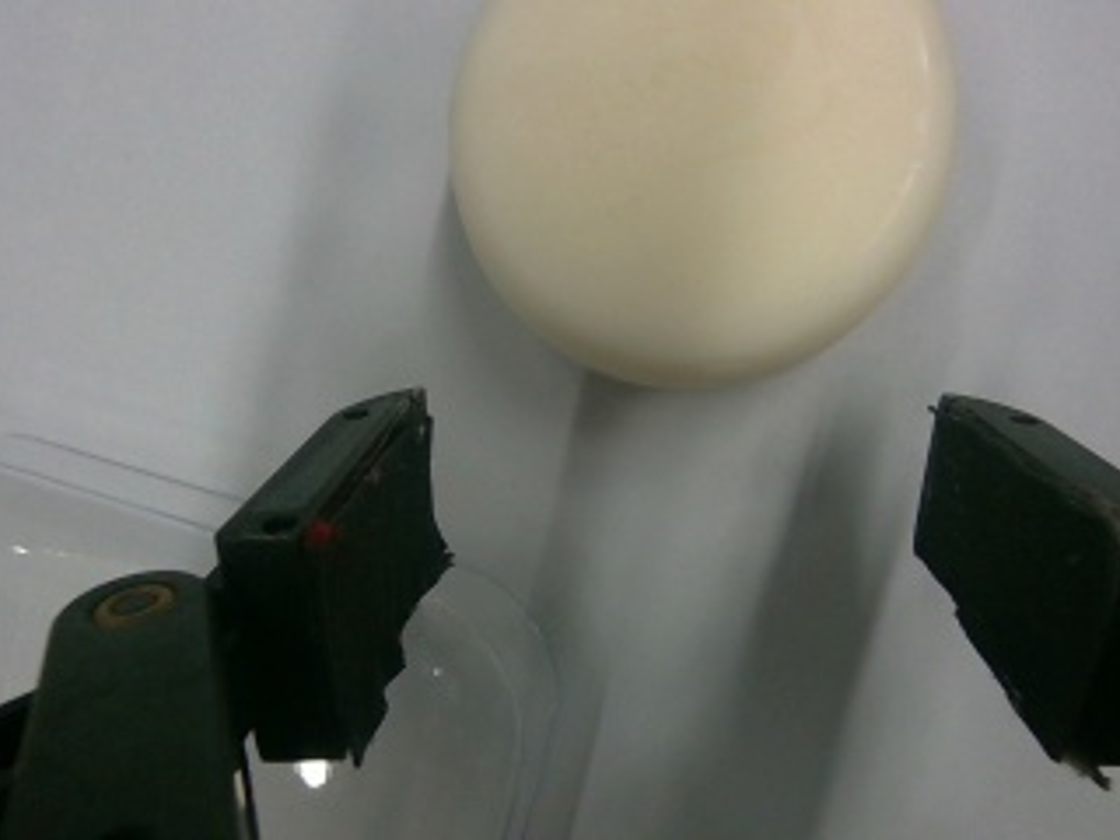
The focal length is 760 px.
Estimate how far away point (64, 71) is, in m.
0.14
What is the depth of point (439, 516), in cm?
13.6
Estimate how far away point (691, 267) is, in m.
0.09
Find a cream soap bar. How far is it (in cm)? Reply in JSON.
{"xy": [701, 183], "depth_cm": 9.0}
